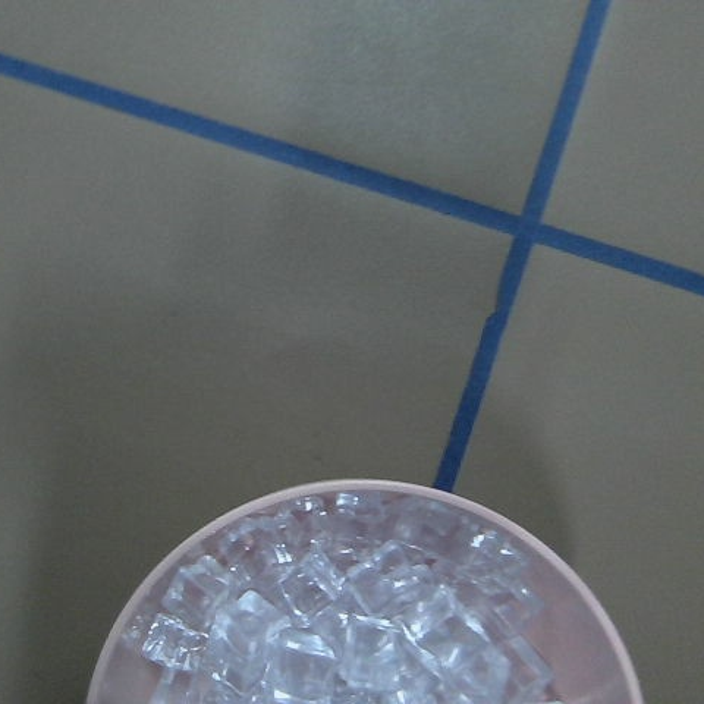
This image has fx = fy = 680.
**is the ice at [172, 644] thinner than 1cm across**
no

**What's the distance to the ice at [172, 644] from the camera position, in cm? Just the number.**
28.6

